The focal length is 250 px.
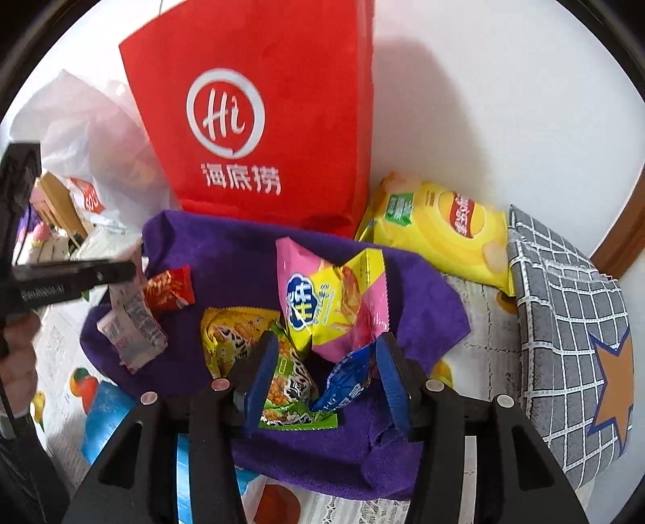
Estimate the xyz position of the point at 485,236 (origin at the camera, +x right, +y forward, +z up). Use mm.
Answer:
(172, 230, 41)

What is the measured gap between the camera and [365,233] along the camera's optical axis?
0.784 feet

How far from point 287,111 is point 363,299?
0.500 ft

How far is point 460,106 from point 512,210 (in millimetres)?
158

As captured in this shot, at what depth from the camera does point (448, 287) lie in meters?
0.204

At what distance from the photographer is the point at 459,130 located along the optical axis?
223 mm

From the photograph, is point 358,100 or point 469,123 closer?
point 358,100

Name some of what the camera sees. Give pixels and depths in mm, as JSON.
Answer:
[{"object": "red paper bag", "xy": [266, 121], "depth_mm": 157}, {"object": "blue packet", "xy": [347, 387], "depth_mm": 144}, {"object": "purple cloth", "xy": [250, 250], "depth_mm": 265}, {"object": "green-and-yellow packet", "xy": [290, 387], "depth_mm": 142}]

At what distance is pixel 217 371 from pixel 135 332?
104 mm

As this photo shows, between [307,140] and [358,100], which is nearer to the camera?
[358,100]

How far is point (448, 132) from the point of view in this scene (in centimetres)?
23.0

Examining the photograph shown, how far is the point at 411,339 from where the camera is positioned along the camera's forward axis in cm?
18.5

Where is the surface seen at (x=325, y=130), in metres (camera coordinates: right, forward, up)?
(-0.002, 0.152, 0.100)

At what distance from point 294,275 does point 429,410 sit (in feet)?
0.445

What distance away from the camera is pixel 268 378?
0.089 m

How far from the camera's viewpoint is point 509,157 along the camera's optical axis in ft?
0.728

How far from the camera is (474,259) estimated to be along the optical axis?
0.732ft

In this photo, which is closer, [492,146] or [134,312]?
[134,312]
